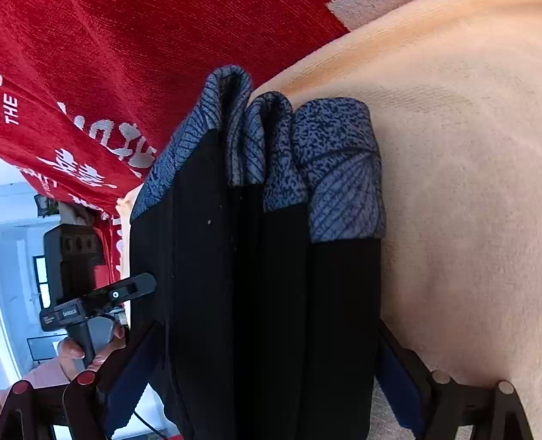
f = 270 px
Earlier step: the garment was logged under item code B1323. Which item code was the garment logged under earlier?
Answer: Item code B1323
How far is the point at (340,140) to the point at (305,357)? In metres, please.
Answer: 0.078 metres
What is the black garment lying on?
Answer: It is lying on a light peach-coloured cloth.
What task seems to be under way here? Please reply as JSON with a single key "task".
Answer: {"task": "folding or handling a black garment"}
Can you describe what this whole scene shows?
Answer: A black garment with blue-grey patterned trim lies folded on a light peach-coloured cloth, with a red fabric with white lettering beyond it. Dark gripper fingers reach in from the bottom corners. At the left, someone's hand holds another black device in a bright room.
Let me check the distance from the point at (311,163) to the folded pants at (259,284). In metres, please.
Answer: 0.047 metres
